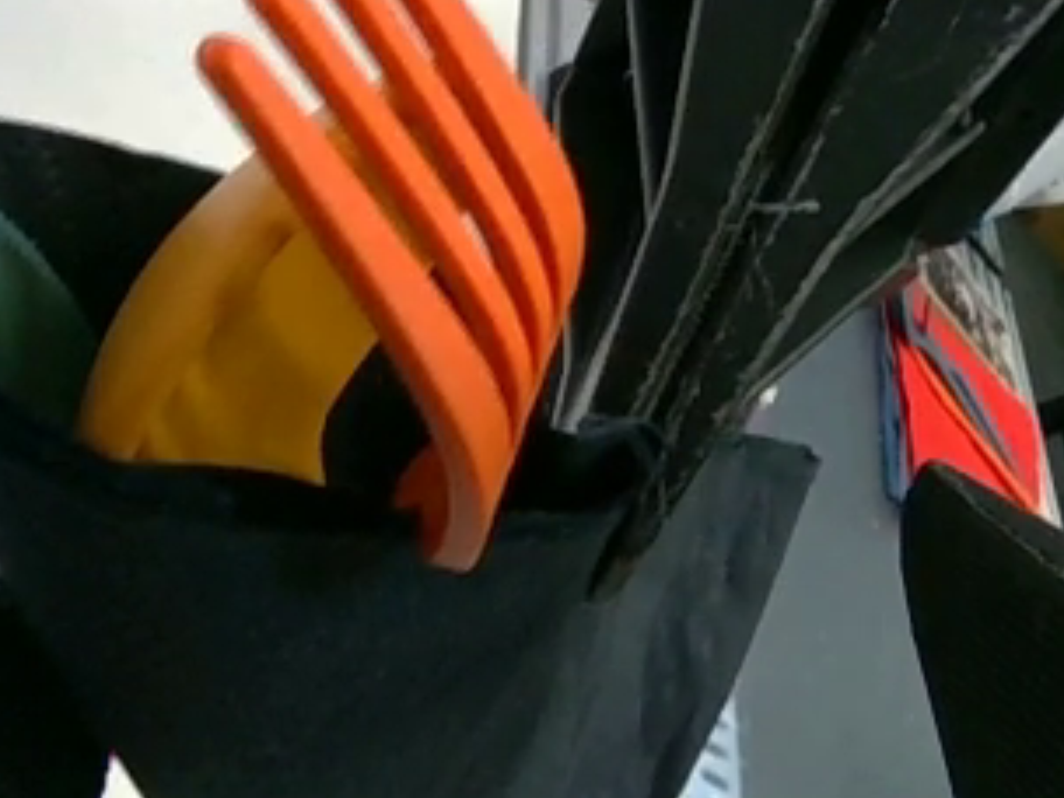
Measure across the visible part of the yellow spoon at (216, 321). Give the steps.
Real size ≈ 1.4 cm
Opposite edges: (131, 287), (353, 375)
Apparent size = sqrt((353 - 131)^2 + (375 - 287)^2) = 239 px
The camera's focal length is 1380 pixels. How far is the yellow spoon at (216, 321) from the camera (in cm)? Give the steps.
Depth = focal length * real size / apparent size = 1380 * 1.4 / 239 = 8.1 cm
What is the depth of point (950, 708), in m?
0.13
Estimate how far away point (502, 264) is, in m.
0.08
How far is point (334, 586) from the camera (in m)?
0.10
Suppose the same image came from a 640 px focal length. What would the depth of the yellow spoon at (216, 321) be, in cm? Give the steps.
Depth = focal length * real size / apparent size = 640 * 1.4 / 239 = 3.7 cm
